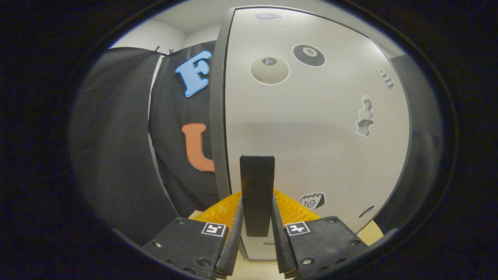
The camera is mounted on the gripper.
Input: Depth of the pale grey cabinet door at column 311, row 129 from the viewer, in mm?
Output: ~130 mm
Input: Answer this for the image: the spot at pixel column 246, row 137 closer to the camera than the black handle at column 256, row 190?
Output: No
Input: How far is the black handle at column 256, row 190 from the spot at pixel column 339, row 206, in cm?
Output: ~15.7 cm
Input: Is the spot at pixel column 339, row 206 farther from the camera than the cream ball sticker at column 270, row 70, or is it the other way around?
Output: The spot at pixel column 339, row 206
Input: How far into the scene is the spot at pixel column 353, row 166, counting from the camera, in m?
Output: ~0.132 m
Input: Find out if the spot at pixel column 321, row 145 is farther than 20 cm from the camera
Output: No
